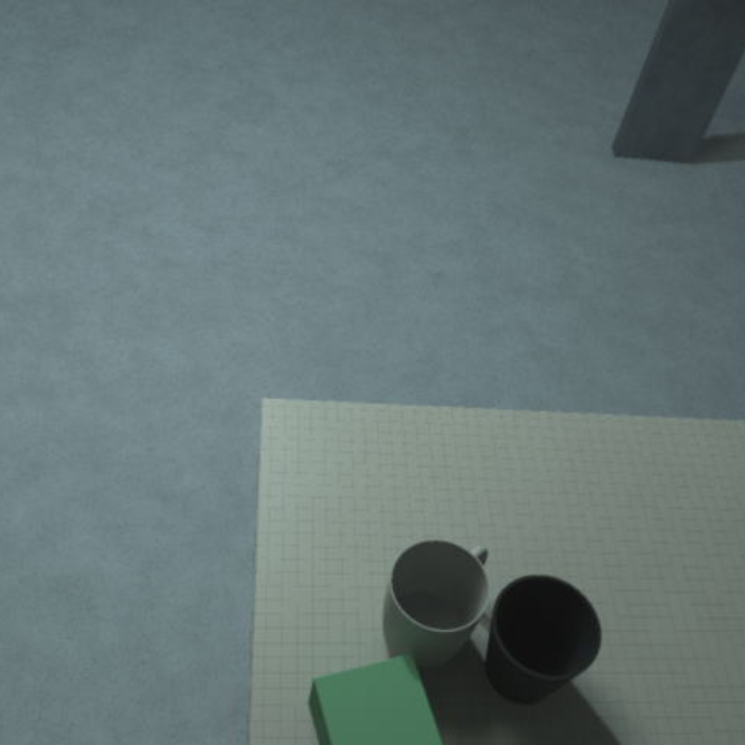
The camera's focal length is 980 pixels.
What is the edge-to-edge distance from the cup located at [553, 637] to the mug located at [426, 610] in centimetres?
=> 0.5 cm.
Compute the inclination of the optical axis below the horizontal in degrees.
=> 50 deg.
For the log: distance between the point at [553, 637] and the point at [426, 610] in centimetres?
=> 10.8 cm.
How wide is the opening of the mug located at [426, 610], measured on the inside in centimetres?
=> 7.6 cm.
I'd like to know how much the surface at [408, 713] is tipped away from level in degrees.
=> 0 deg.
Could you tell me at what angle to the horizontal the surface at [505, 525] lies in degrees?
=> 0 deg.
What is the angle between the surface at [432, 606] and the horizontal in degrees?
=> 0 deg.
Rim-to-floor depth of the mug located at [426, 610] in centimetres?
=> 7.7 cm.
